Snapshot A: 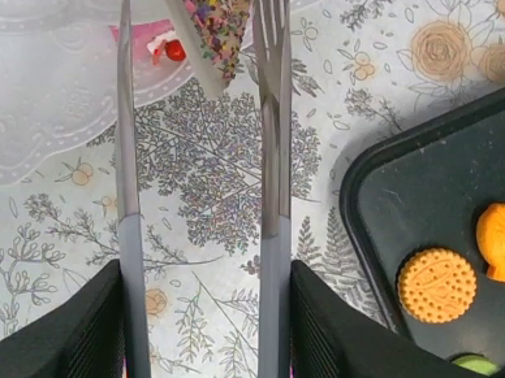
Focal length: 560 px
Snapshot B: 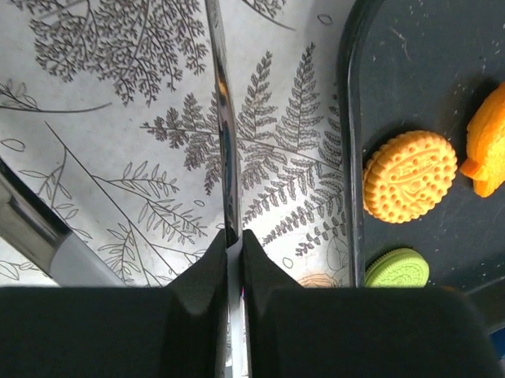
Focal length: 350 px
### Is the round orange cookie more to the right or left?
right

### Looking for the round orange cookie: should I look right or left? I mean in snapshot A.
right

